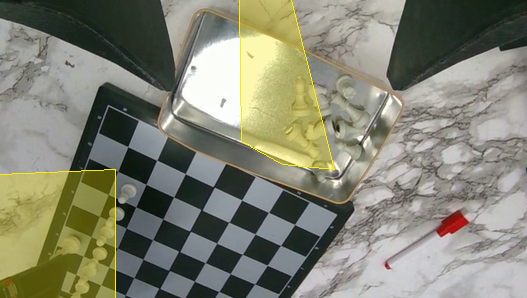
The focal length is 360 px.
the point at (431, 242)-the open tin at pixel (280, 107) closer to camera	The open tin at pixel (280, 107)
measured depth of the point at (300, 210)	0.38m
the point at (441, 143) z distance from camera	0.36m
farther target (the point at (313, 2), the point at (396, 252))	The point at (396, 252)
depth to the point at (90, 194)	0.39m
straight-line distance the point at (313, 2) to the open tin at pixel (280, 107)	0.10m
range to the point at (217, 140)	0.36m
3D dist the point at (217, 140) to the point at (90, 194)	0.15m
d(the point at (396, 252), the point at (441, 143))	0.14m
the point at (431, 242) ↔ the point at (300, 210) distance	0.16m
